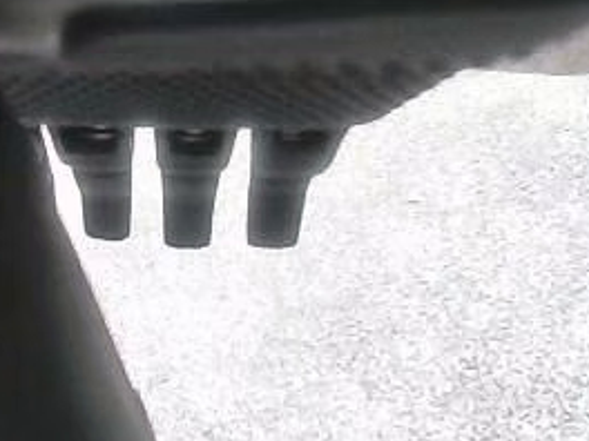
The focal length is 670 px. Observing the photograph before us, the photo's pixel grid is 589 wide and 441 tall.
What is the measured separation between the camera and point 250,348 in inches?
22.51

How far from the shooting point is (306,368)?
549 mm

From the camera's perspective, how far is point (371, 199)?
643mm

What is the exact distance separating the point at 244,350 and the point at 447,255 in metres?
0.180

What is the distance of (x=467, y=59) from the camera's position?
3.07 inches

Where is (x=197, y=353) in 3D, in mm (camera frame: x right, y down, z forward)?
(-83, 115, 581)

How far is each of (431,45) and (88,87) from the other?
0.034 metres

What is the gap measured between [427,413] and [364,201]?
0.685 ft

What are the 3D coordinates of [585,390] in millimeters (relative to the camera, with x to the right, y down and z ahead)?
(189, 116, 499)

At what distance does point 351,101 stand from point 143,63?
2.8cm

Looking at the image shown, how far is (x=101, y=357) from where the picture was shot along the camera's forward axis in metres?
0.079

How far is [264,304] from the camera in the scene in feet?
1.963

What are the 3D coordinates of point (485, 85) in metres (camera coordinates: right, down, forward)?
(0.169, -0.123, 0.704)

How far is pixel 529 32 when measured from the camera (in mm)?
75

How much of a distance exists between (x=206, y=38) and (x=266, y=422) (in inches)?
19.54

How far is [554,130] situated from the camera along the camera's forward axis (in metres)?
0.645

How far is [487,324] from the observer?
0.542 meters

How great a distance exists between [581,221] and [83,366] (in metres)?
0.558
